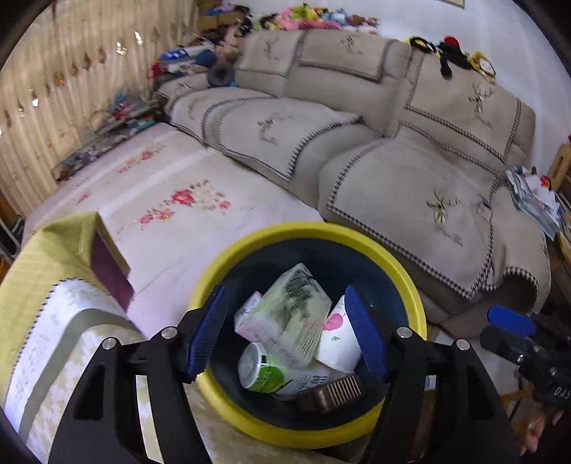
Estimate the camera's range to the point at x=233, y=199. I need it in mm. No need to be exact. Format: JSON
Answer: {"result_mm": 994}
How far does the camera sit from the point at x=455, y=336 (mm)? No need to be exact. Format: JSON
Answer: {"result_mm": 637}
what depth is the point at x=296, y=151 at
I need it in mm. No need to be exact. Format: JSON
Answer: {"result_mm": 808}
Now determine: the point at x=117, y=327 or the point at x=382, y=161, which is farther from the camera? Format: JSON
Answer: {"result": "point at x=382, y=161"}
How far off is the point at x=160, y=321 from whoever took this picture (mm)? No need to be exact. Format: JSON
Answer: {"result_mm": 620}
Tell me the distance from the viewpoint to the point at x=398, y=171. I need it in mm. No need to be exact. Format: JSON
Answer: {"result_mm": 678}
